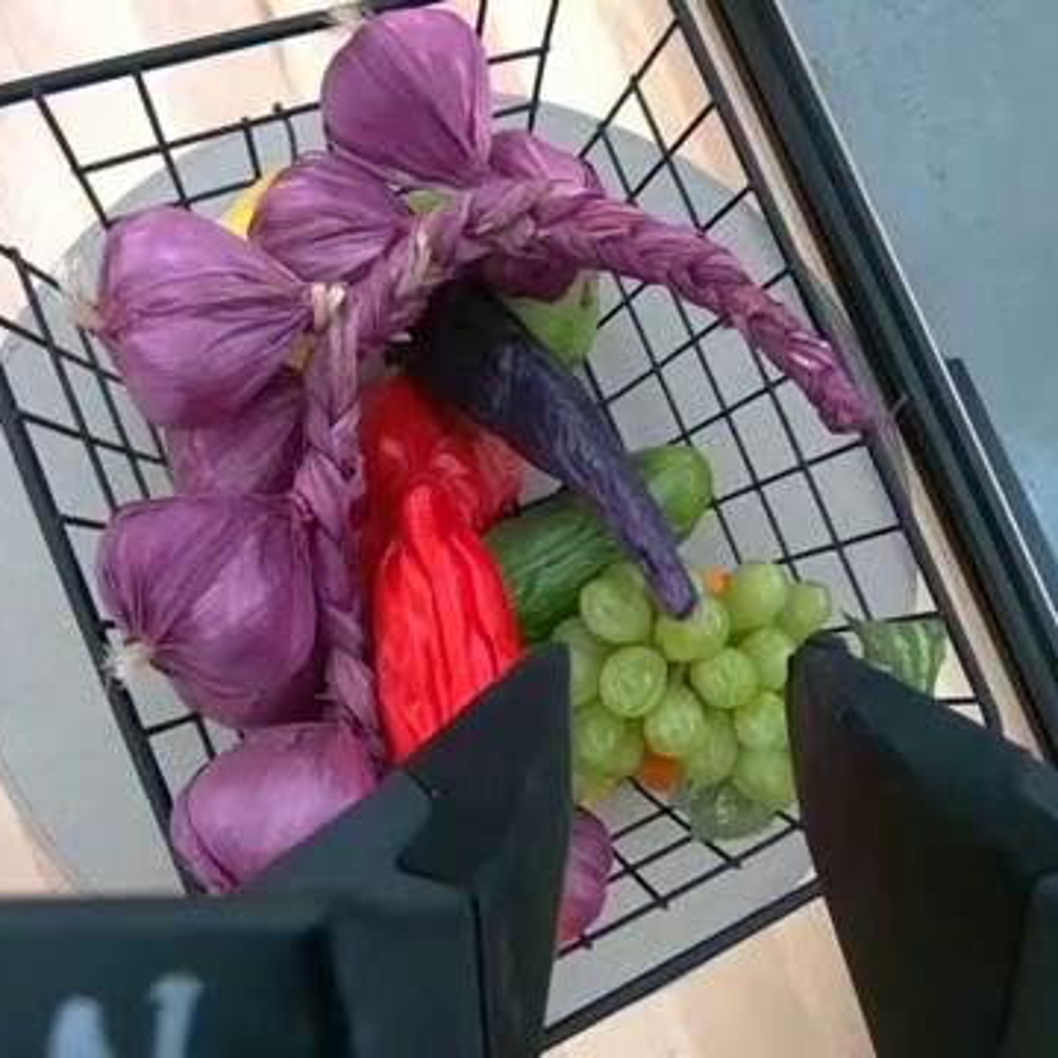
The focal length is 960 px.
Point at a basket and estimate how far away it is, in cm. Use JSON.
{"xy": [686, 906], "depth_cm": 38.4}
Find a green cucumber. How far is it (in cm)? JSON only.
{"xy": [553, 545], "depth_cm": 28.2}
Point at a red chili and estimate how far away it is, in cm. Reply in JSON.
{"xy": [442, 612], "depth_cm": 24.9}
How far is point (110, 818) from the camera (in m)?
0.33
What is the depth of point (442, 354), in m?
0.29
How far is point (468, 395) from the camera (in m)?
0.29
